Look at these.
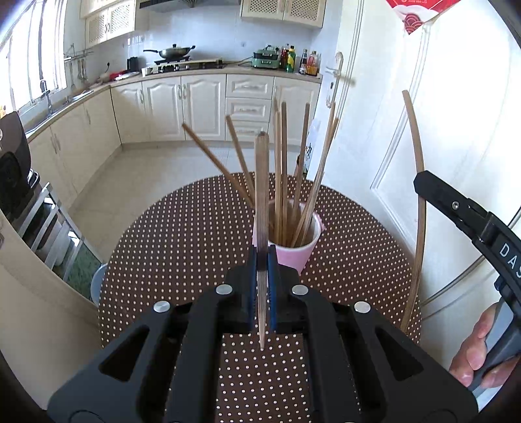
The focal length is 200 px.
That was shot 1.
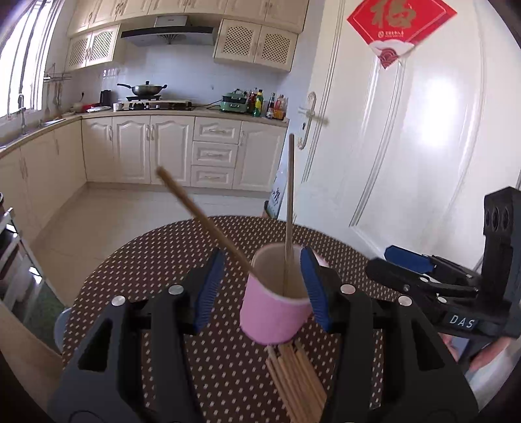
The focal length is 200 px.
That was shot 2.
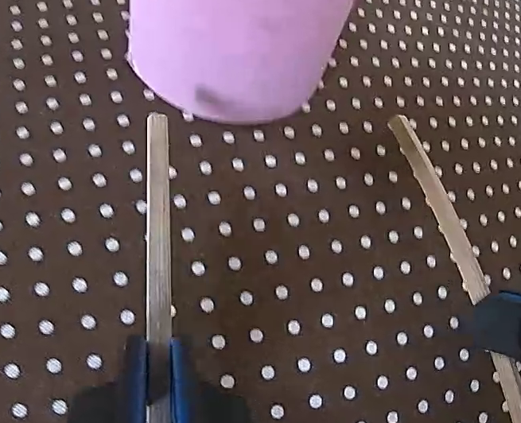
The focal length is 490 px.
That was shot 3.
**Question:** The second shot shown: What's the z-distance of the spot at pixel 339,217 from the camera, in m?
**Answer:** 0.601 m.

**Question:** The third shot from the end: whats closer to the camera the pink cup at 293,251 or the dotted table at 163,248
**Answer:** The pink cup.

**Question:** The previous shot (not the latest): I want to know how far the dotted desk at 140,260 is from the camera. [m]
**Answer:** 0.271 m.

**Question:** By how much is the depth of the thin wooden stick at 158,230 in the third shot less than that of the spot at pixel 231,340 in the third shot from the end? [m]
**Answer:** 0.071 m.

